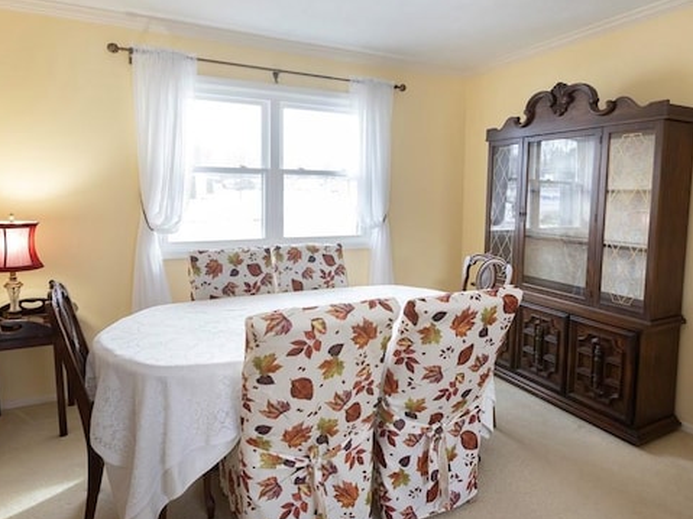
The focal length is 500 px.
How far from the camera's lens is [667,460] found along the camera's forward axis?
100 inches

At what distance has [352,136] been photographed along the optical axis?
396cm

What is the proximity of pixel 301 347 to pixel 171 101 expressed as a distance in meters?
2.38

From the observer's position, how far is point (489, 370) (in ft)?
6.57

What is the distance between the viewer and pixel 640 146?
272cm

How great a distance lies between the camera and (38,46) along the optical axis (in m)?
3.03

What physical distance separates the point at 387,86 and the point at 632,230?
212 centimetres

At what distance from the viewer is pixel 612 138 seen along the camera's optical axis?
285 cm

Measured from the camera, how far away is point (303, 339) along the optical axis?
1.54m

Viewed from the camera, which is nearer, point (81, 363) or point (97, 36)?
point (81, 363)

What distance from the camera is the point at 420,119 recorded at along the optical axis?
14.0ft

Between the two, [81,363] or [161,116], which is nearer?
[81,363]

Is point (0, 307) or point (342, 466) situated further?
point (0, 307)

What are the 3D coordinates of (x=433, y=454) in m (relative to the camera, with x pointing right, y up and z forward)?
(0.35, -0.79, 2.01)

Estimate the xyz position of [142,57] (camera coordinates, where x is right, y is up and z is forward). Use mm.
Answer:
(-1279, 1271, 3195)

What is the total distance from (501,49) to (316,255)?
2.16m

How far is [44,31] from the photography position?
3.03 meters

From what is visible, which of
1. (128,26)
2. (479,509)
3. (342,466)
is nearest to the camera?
(342,466)

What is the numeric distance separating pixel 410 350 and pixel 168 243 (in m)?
2.27

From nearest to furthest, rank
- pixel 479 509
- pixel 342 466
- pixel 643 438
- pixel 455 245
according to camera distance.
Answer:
pixel 342 466 < pixel 479 509 < pixel 643 438 < pixel 455 245

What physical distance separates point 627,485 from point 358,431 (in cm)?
144

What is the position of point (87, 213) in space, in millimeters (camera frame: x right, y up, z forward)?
(-1640, 292, 3217)

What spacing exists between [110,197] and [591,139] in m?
3.02
